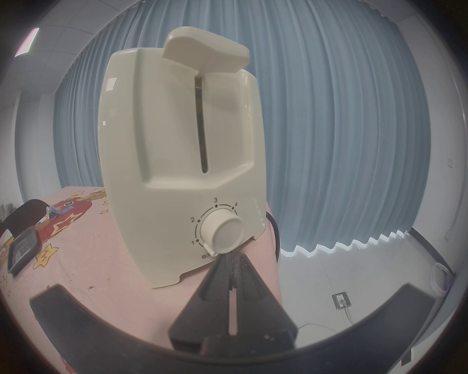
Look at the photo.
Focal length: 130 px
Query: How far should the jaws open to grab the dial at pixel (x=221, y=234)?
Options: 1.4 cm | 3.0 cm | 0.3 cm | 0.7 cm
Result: 3.0 cm
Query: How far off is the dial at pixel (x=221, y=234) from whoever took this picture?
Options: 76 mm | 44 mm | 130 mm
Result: 76 mm
